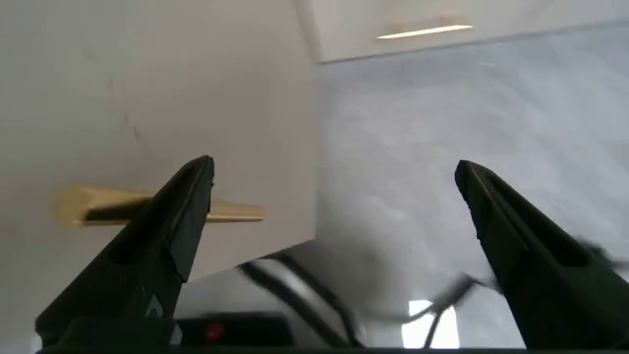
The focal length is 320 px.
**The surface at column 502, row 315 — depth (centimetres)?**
Around 69.8 centimetres.

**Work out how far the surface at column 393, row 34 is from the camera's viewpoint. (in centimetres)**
Depth: 63.7 centimetres.

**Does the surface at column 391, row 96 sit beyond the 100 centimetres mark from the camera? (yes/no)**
no

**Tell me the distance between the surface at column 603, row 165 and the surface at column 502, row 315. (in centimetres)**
They're about 40.3 centimetres apart.

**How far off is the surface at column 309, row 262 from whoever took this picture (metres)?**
About 0.794 metres.

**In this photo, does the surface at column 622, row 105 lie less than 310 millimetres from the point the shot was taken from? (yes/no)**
no

